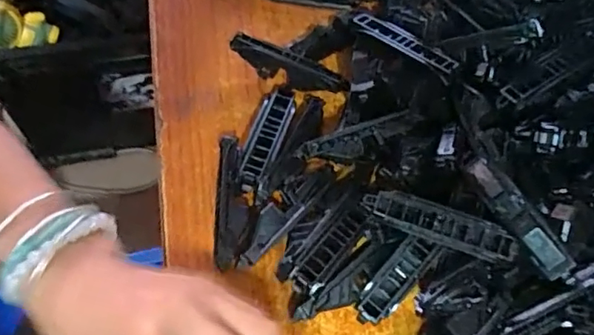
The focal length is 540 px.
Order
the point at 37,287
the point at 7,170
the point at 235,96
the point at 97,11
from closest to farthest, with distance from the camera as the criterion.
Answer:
the point at 37,287 < the point at 7,170 < the point at 235,96 < the point at 97,11

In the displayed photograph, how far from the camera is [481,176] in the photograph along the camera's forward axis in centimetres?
29.9

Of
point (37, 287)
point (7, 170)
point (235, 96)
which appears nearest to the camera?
point (37, 287)

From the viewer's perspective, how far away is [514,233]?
280 mm

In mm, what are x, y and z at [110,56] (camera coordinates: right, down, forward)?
(-254, -151, 743)

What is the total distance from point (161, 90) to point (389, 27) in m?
0.15

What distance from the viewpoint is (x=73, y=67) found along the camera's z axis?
0.76 metres

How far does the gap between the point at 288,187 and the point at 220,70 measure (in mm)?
105

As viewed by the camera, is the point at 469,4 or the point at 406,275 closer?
the point at 406,275

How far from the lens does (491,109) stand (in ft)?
1.05

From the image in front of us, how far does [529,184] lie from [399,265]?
0.292ft

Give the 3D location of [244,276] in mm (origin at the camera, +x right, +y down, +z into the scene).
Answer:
(-30, 62, 313)

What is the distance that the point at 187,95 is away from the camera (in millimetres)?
361

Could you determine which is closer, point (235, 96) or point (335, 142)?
point (335, 142)

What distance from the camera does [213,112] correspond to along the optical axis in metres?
0.36

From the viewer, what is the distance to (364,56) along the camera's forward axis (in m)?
0.34

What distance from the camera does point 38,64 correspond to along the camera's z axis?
2.418 ft

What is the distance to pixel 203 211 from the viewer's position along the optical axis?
324mm

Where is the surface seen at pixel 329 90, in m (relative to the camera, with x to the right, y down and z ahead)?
(0.021, -0.052, 0.363)

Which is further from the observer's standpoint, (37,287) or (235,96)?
(235,96)

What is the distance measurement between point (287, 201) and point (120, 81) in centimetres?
57.6

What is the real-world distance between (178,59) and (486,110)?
0.671ft

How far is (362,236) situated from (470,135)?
90mm
